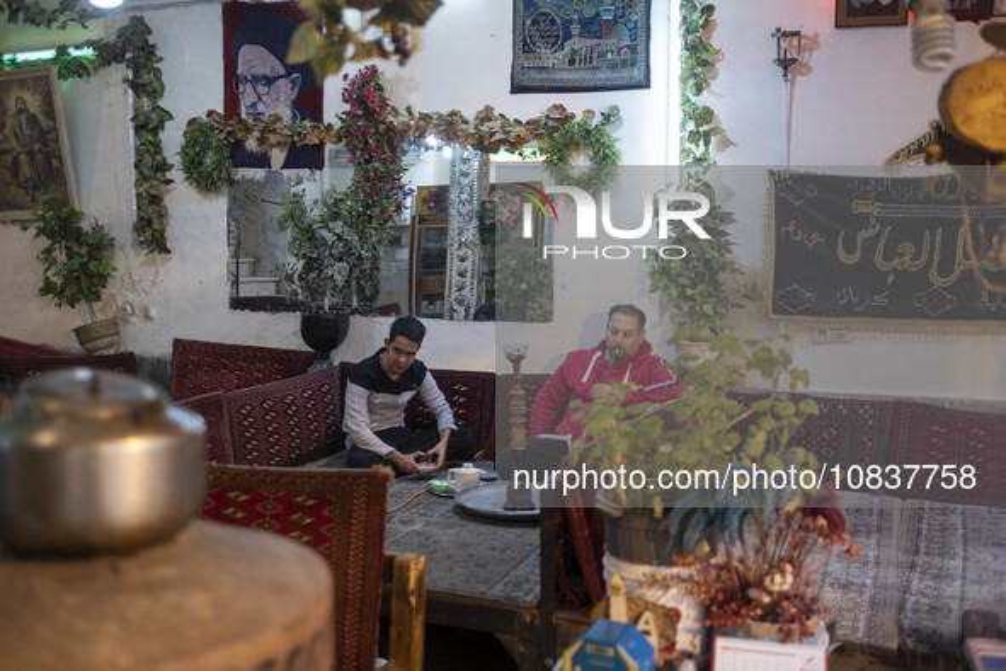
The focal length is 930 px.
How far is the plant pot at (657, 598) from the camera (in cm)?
192.2
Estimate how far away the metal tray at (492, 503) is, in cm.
385.4
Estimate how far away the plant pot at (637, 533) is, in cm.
193.9
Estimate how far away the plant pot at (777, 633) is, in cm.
186.2
